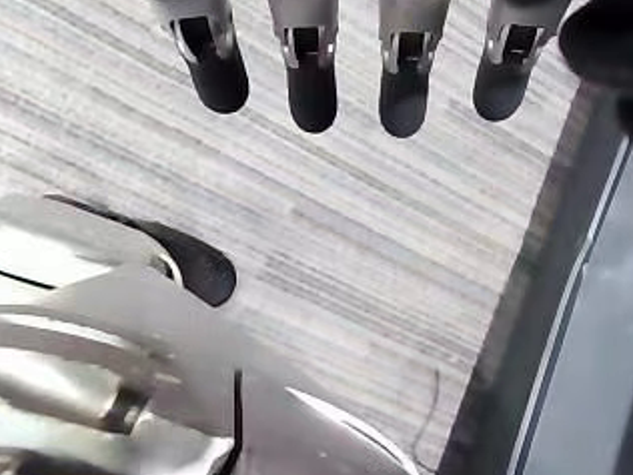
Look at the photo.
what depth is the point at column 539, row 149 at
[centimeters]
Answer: ~71.0 cm
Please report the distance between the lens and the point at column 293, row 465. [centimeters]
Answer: ~10.9 cm
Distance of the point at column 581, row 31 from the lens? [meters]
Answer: ~0.070 m
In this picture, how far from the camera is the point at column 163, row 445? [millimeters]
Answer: ~106 mm
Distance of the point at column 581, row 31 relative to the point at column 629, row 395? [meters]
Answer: ~0.578 m
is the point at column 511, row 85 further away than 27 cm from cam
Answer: no
